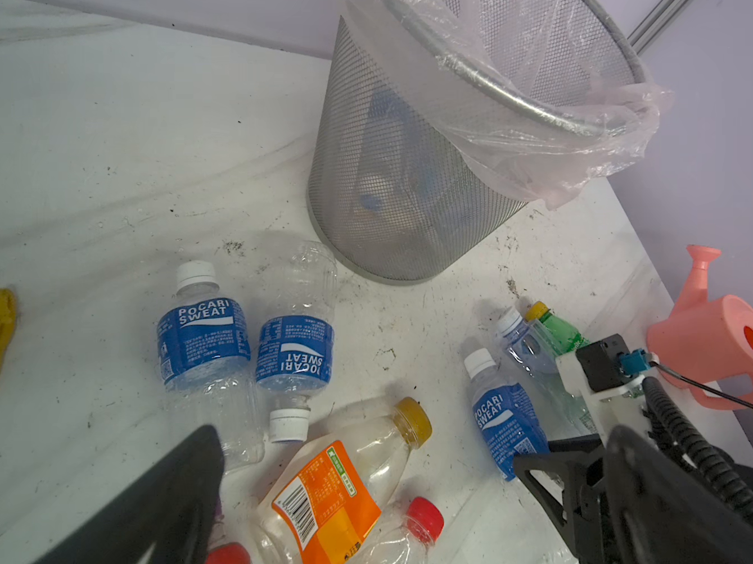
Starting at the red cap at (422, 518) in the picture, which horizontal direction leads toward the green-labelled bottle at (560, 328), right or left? right
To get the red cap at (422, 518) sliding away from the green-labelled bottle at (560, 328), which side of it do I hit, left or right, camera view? right
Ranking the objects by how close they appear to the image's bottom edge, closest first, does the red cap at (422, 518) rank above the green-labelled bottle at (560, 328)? yes
